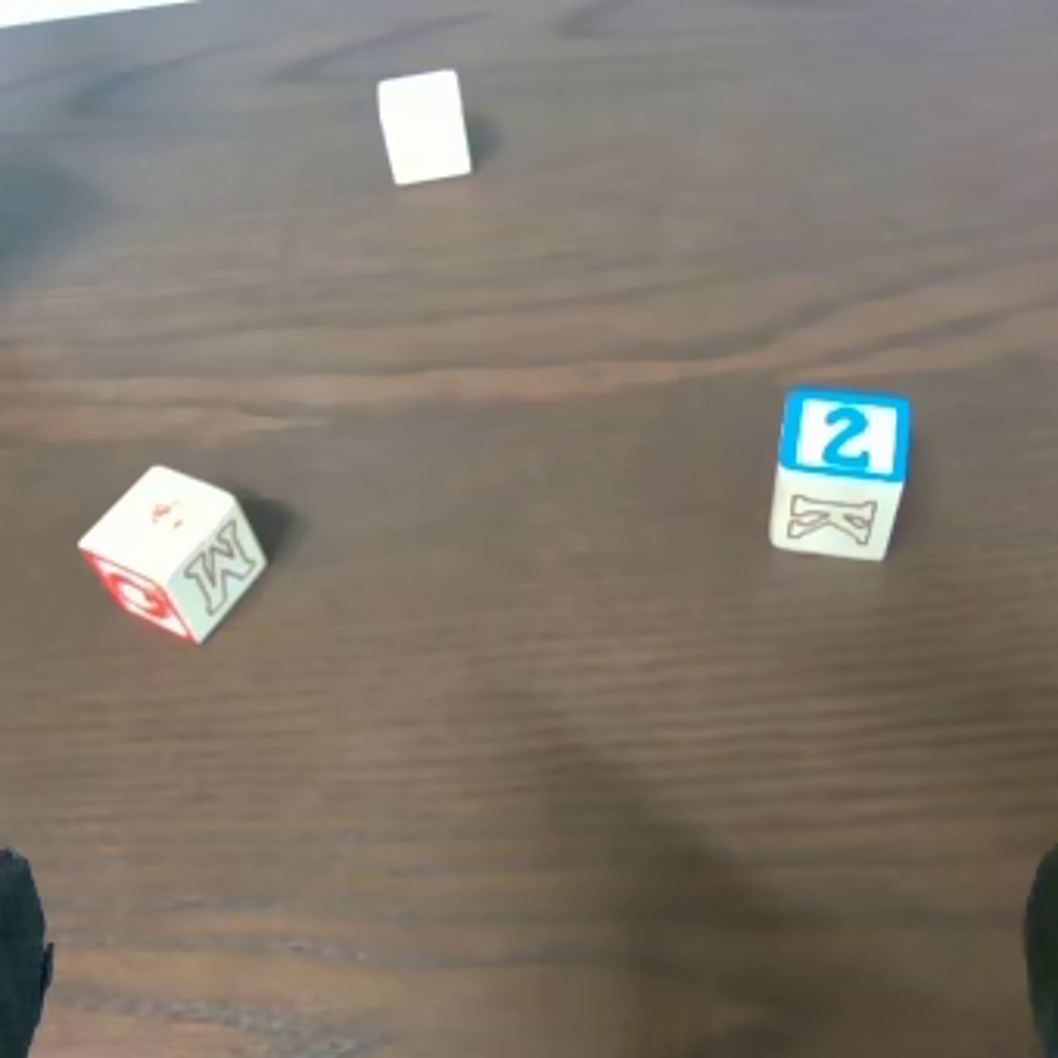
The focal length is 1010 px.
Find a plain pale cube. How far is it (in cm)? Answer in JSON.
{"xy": [421, 113], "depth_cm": 38.6}
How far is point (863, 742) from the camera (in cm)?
22.9
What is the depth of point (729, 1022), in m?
0.20
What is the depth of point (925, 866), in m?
0.21
